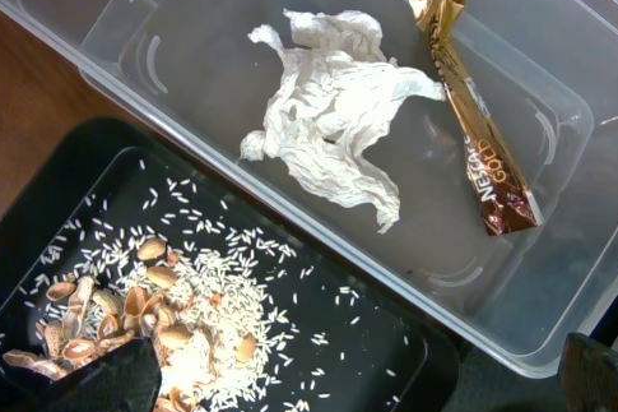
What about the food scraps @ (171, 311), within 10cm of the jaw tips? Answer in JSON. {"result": false}
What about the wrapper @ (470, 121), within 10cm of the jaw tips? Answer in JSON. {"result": false}
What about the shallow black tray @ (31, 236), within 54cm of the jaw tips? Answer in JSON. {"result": true}
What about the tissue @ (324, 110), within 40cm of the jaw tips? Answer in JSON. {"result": true}
